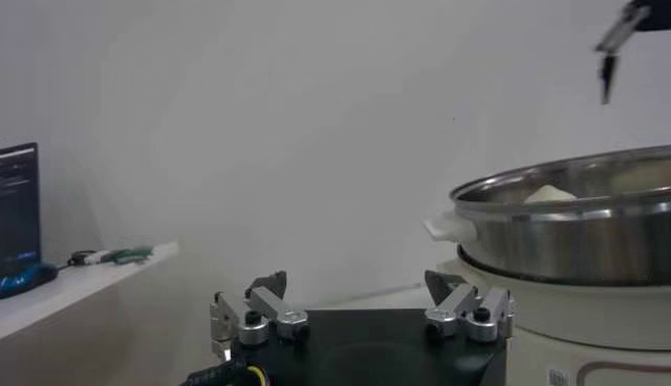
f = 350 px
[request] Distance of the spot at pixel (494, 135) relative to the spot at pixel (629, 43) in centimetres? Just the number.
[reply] 29.5
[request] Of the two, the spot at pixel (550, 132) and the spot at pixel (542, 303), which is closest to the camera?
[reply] spot at pixel (542, 303)
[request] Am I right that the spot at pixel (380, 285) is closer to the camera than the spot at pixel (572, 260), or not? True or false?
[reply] False
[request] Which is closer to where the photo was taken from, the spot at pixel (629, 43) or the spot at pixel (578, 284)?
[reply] spot at pixel (578, 284)
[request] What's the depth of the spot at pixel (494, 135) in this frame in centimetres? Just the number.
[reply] 68.2
